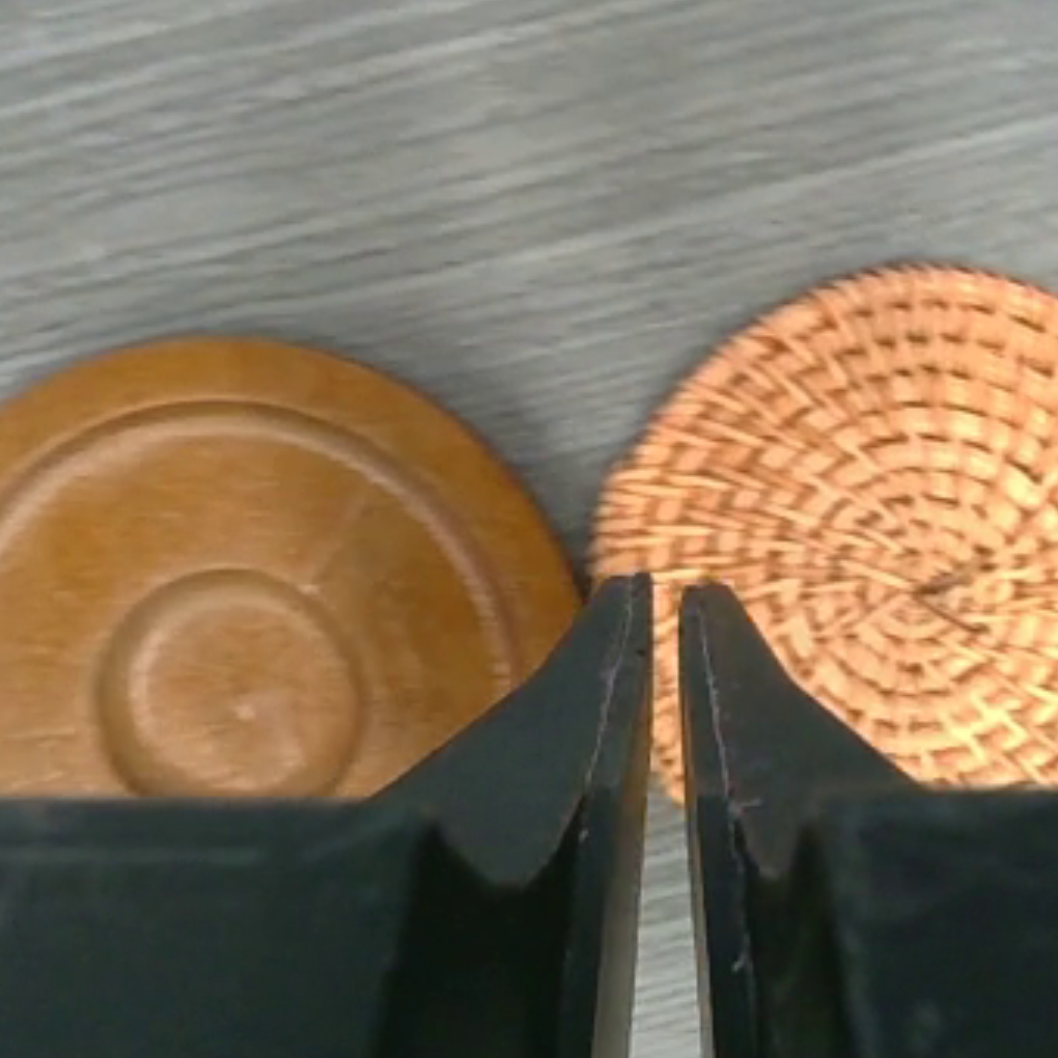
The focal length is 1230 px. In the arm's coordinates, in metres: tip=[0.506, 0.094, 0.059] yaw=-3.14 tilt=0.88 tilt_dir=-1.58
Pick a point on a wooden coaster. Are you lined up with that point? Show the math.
Wooden coaster: pixel (210, 564)
Spot straight below the gripper: (661, 582)
Gap right in the picture ≈ -0.067 m
Gap up in the picture ≈ 0.003 m
Picture right, in the arm's axes = (cos(yaw), sin(yaw)) = (cos(-3.14), sin(-3.14)) = (-1.000, -0.002)
Picture up, in the arm's axes = (-sin(yaw), cos(yaw)) = (0.002, -1.000)
Move = gap right × picture right + gap up × picture up = -0.067 × (-1.000, -0.002) + 0.003 × (0.002, -1.000) = (0.067, -0.003) m
Target = tip + move = (0.506, 0.094) + (0.067, -0.003) = (0.573, 0.091) m
Distance to move = √(0.067² + (-0.003)²) = 0.067 m
Lined up (within 0.02 m)? 0.067 ≥ 0.02, so no
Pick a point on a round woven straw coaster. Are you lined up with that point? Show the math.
Round woven straw coaster: pixel (956, 496)
Spot straight below the gripper: (661, 582)
Gap right in the picture ≈ 0.044 m
Gap up in the picture ≈ 0.013 m
Picture right, in the arm's axes = (cos(yaw), sin(yaw)) = (cos(-3.14), sin(-3.14)) = (-1.000, -0.002)
Picture up, in the arm's axes = (-sin(yaw), cos(yaw)) = (0.002, -1.000)
Move = gap right × picture right + gap up × picture up = 0.044 × (-1.000, -0.002) + 0.013 × (0.002, -1.000) = (-0.044, -0.013) m
Target = tip + move = (0.506, 0.094) + (-0.044, -0.013) = (0.462, 0.081) m
Distance to move = √((-0.044)² + (-0.013)²) = 0.046 m
Lined up (within 0.02 m)? 0.046 ≥ 0.02, so no
